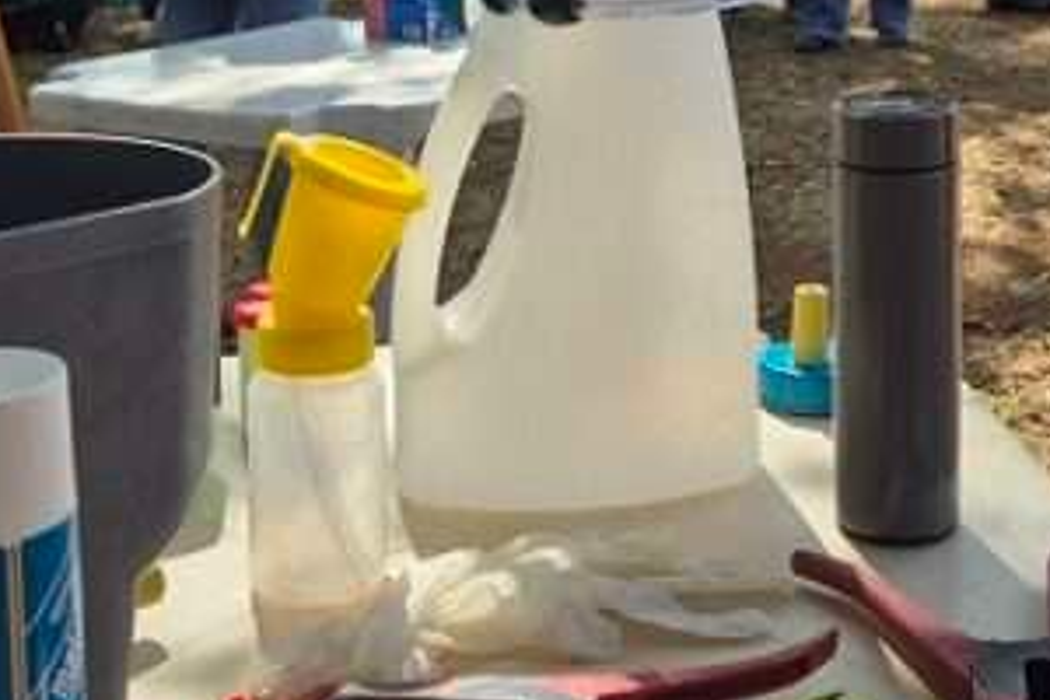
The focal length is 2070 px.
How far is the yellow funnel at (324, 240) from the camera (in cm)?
102.6
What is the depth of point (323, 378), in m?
1.05
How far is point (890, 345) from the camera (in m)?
1.19
